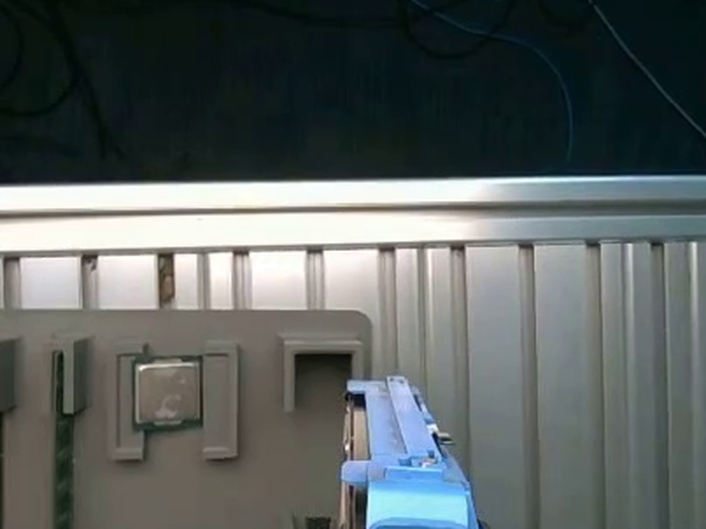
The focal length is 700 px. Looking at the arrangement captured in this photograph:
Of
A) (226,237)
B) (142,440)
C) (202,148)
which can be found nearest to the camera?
(142,440)

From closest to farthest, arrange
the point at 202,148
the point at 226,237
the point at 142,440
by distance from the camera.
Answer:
the point at 142,440, the point at 226,237, the point at 202,148

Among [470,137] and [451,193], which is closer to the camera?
[451,193]

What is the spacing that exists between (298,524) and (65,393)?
0.14 metres

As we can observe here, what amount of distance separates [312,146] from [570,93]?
487 millimetres

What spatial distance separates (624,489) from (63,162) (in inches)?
42.07

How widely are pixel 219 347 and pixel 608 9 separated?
119.7 cm

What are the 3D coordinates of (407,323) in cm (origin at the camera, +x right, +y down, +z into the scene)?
(3.0, 3.3, 38.6)

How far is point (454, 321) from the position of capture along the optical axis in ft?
1.28

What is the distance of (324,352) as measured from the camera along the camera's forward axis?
33.9 cm

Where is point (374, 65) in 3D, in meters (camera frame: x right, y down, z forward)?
(0.038, -0.355, 1.244)

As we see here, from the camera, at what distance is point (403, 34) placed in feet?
4.11

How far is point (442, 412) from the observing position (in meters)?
0.38

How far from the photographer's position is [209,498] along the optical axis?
0.36m

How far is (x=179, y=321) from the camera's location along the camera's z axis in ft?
1.19

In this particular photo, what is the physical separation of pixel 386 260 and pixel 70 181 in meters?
0.95

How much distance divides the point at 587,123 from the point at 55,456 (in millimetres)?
1163

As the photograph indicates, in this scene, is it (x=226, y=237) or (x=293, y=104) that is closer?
(x=226, y=237)

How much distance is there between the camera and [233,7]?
1219mm

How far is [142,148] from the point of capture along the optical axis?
47.15 inches

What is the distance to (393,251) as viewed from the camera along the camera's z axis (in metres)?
0.39

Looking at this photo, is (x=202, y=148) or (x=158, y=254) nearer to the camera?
(x=158, y=254)

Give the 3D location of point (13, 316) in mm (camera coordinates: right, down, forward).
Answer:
(-176, 27, 359)
